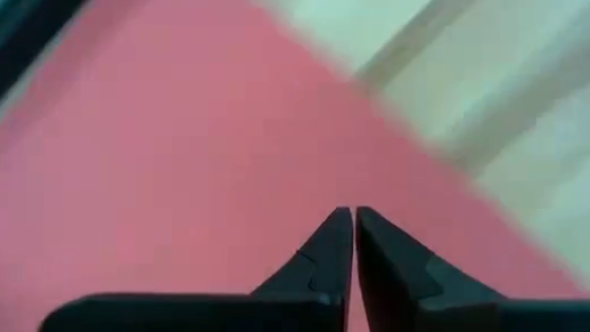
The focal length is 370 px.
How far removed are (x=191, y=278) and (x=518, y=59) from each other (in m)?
0.184

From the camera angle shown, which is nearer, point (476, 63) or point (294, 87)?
point (476, 63)

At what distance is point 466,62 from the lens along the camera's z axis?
155mm

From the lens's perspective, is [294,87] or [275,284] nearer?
[275,284]

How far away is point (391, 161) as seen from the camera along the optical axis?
0.163 metres

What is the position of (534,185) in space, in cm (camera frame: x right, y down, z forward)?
(9.8, 0.8, 14.3)

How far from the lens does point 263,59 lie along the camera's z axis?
18.9cm

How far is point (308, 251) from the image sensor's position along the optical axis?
75mm

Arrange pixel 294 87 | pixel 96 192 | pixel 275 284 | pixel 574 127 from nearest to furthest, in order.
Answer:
1. pixel 275 284
2. pixel 574 127
3. pixel 294 87
4. pixel 96 192

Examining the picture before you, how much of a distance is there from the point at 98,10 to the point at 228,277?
17.8cm

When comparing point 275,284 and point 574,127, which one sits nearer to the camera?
point 275,284

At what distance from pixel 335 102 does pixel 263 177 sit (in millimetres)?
51

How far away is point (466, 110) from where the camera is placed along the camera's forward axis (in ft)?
0.503

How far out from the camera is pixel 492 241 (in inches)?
5.75

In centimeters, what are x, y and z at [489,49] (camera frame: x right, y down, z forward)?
(8.4, -5.0, 15.3)

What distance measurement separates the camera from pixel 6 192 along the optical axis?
242mm

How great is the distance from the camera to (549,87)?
14.3 centimetres

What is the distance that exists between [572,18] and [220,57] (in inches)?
6.40

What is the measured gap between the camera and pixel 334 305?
0.036 meters

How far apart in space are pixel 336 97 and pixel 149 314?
0.150 metres

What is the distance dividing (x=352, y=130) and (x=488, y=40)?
0.071 meters

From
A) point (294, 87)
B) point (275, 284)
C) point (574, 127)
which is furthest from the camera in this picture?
point (294, 87)

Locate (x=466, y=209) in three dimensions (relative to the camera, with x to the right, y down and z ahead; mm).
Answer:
(72, 18, 150)
